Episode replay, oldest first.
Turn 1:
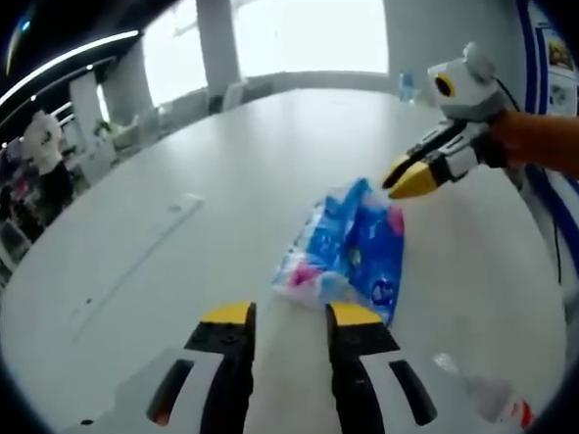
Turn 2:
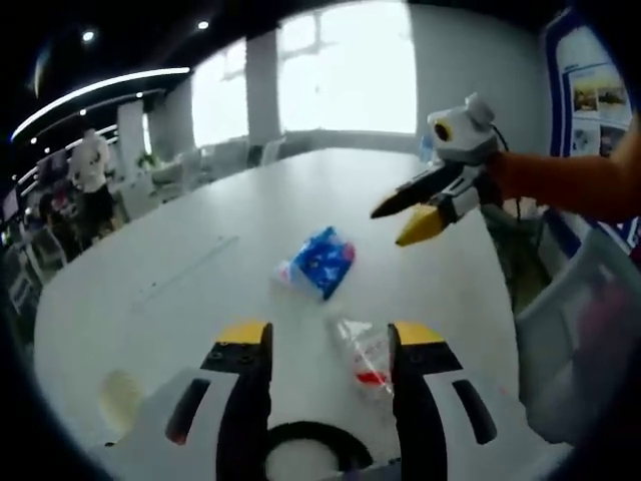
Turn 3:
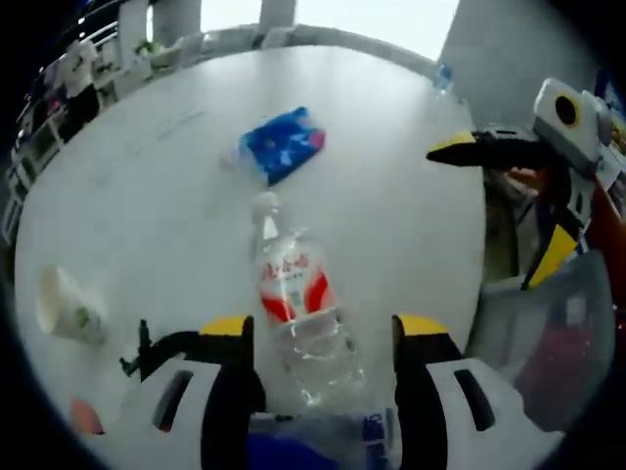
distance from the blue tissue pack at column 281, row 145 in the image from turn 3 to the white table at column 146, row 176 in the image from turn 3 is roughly 21.1 centimeters
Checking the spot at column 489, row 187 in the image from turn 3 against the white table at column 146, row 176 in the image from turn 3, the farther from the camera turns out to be the spot at column 489, row 187 in the image from turn 3.
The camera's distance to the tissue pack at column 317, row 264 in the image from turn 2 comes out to 33.8 centimeters.
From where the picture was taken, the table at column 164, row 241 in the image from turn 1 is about 23.3 centimeters away.
